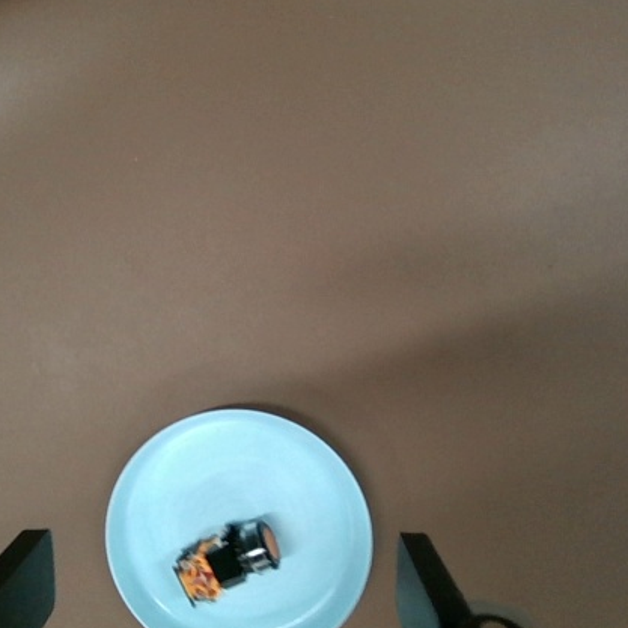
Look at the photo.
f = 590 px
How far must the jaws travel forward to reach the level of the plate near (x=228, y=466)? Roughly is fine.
Looks like 0.25 meters.

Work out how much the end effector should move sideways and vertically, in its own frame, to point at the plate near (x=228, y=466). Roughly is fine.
The sideways and vertical offset from the gripper's axis to the plate near (x=228, y=466) is 0.01 meters to the left and 0.05 meters down.

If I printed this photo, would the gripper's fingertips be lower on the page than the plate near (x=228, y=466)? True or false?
True.

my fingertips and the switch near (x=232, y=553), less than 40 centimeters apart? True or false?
true

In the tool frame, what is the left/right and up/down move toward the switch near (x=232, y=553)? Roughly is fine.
Go 0.01 meters to the left and 0.10 meters down.

